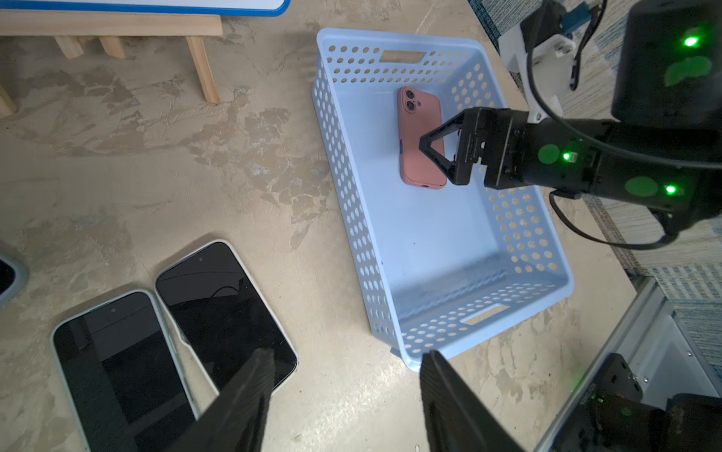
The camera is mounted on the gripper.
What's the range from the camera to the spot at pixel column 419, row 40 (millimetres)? Roughly 306mm.
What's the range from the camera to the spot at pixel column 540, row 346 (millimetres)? Roughly 367mm.
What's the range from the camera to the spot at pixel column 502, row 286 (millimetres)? Roughly 351mm.
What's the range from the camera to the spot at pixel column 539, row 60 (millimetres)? Roughly 225mm.
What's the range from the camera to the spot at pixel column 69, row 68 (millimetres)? Roughly 253mm.
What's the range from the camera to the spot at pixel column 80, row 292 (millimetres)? Roughly 218mm.
